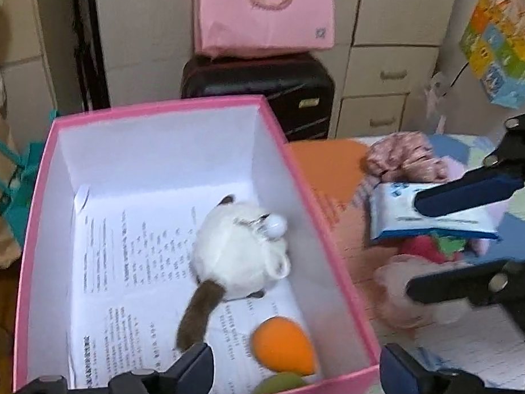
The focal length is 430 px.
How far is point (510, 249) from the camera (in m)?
0.448
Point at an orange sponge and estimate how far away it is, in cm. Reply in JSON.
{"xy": [279, 344], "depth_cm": 30.6}
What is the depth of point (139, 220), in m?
0.410
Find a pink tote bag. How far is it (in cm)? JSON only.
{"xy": [266, 0], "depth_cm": 83.6}
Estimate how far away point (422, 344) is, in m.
0.358
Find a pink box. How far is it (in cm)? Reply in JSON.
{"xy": [124, 172], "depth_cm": 40.4}
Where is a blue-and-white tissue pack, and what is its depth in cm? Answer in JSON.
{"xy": [393, 215], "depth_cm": 40.0}
